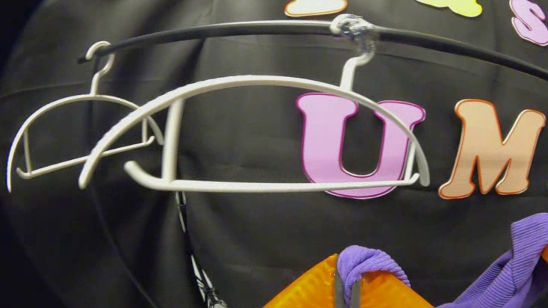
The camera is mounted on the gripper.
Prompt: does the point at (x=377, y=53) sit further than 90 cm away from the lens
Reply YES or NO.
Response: NO

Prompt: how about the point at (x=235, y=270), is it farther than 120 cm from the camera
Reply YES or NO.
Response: NO

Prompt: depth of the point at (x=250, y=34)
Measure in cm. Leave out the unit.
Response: 21.2

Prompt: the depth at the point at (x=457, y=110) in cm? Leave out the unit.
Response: 40.3

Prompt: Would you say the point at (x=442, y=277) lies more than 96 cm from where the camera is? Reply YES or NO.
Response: NO

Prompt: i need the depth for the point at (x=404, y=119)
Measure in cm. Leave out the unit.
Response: 47.7

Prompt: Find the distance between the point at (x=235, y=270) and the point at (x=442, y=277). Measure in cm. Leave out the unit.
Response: 64.6

